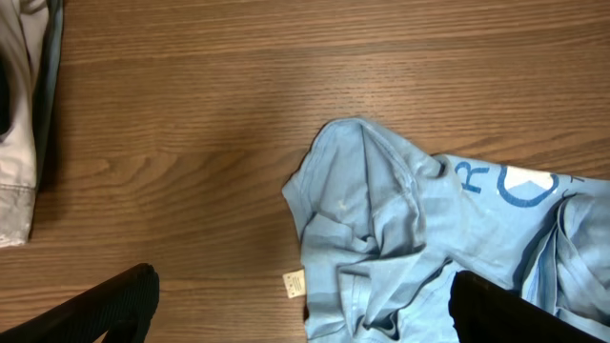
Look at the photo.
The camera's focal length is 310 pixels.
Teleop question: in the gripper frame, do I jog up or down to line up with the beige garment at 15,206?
Down.
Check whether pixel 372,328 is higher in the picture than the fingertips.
No.
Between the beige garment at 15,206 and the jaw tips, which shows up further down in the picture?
The jaw tips.
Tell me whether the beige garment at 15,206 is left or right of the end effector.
Left.
